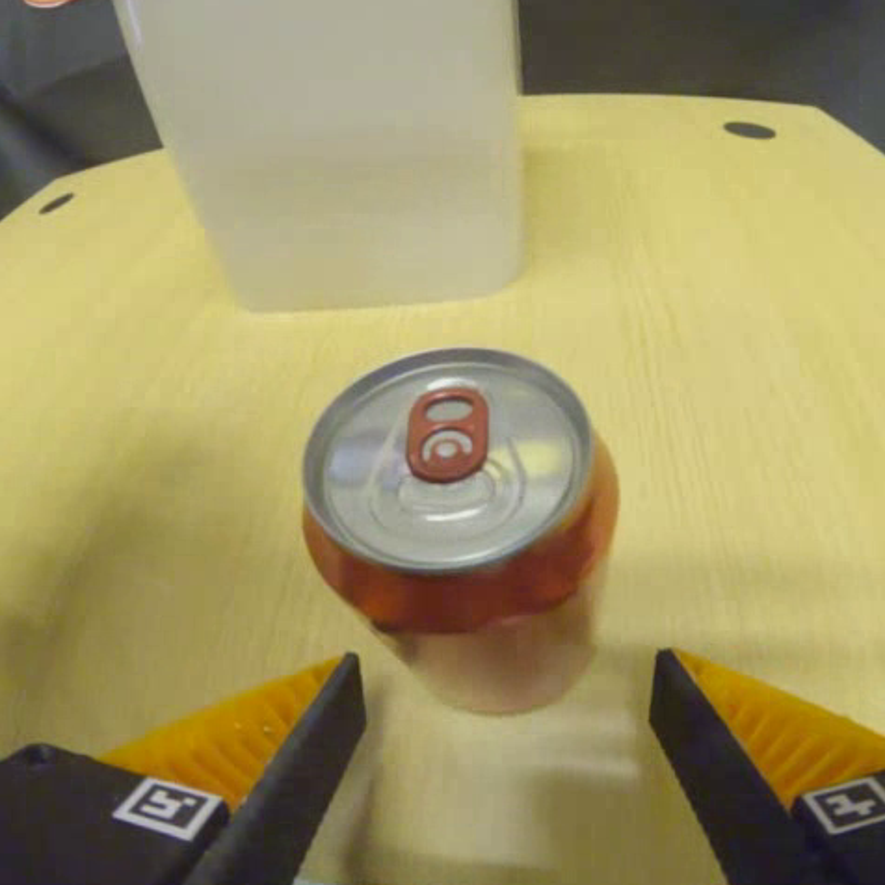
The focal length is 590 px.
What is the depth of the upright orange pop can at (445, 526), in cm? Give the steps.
Real span ≈ 5.8 cm
Edges: (304, 510), (609, 546)
Span in pixels = √((609 - 304)² + (546 - 510)²) = 307 px
Depth = focal length · real span / span in pixels = 590 · 5.8 / 307 = 11.1 cm
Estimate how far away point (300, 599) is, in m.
0.201
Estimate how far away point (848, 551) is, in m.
0.194
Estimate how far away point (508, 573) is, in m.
0.100
